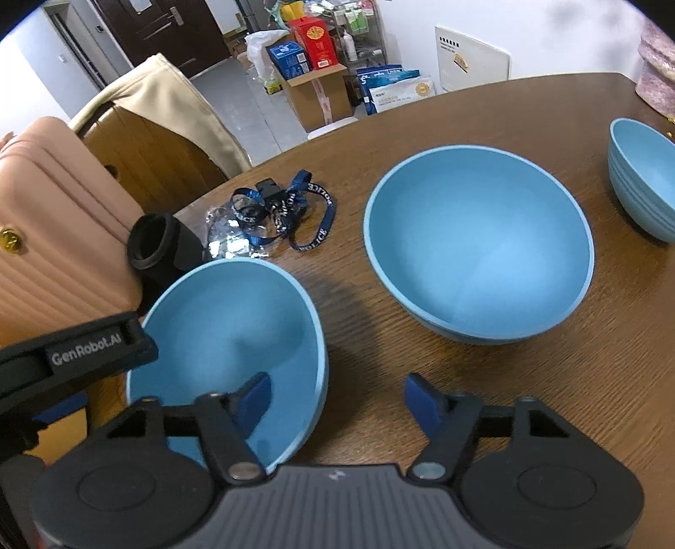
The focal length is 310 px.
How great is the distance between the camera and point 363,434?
0.669ft

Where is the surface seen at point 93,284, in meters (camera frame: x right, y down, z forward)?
(-0.236, -0.018, 0.230)

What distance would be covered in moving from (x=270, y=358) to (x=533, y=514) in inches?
8.35

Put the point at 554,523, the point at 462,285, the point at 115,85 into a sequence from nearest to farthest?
the point at 554,523 < the point at 462,285 < the point at 115,85

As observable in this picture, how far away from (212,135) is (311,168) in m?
0.221

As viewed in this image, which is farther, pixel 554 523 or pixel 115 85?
pixel 115 85

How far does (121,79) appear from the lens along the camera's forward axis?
11.58 inches

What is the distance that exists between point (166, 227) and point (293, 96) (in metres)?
1.565

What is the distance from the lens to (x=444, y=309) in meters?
0.224

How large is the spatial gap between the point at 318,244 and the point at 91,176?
10.03 inches

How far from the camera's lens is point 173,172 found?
425 mm

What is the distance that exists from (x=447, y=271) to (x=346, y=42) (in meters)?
1.784

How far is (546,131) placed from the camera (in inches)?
11.24

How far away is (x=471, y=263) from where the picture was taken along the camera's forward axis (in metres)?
0.233

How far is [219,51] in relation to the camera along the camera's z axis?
2.942 m

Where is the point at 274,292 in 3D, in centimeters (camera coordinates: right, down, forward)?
(-4.3, -0.8, 20.3)

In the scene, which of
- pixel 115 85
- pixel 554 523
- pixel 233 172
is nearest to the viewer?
pixel 554 523

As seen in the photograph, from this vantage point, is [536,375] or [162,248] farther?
[162,248]

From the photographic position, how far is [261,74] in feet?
5.039

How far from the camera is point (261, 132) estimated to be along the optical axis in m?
1.809

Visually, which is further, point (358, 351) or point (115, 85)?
point (115, 85)

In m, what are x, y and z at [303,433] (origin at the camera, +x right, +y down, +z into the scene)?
(-0.018, 0.063, 0.141)

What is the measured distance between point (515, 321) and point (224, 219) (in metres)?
0.291
